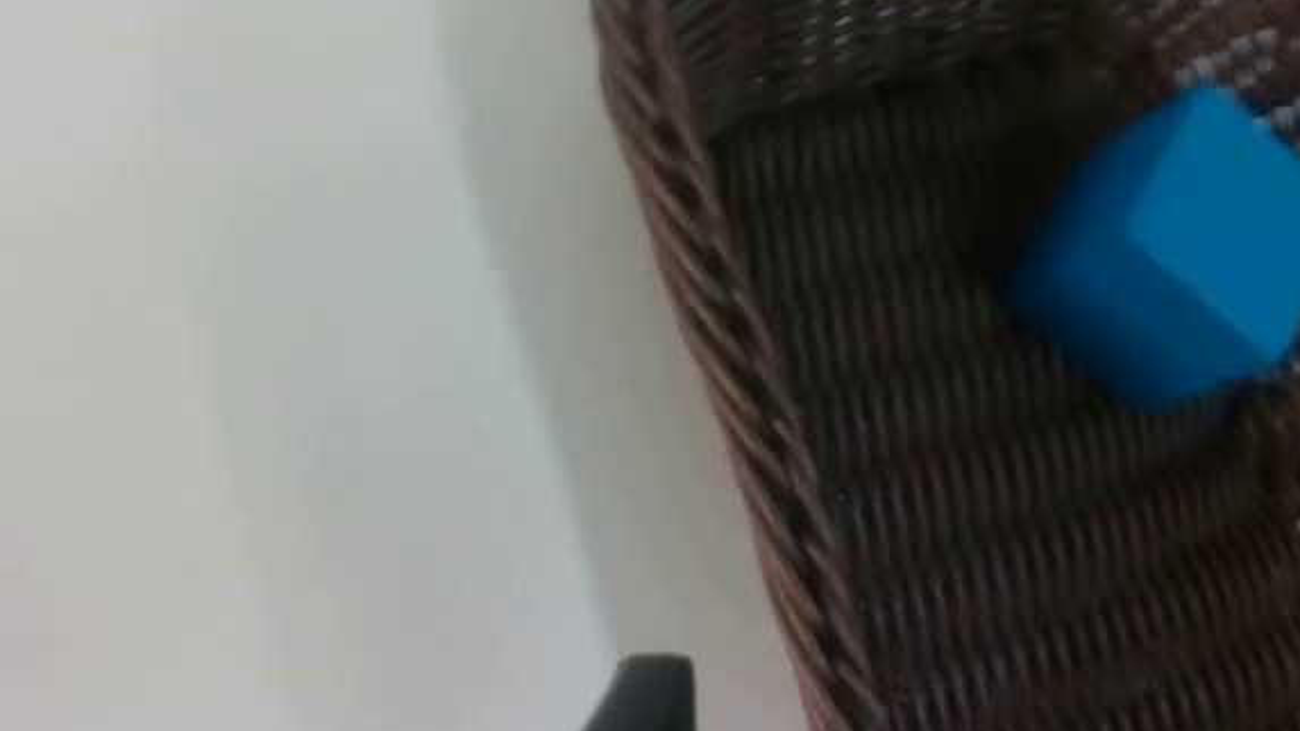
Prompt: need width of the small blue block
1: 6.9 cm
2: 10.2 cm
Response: 1

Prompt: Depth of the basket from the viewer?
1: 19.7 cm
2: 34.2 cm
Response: 2

